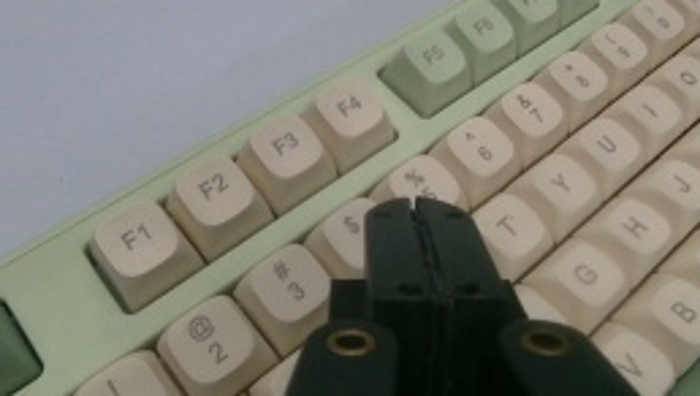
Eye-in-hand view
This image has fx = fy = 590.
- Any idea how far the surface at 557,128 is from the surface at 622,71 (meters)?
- around 0.030 m
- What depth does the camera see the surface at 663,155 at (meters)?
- around 0.153 m
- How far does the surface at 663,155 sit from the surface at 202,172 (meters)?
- around 0.116 m
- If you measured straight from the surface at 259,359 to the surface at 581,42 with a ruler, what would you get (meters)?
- around 0.129 m
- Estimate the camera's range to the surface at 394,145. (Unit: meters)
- around 0.148 m
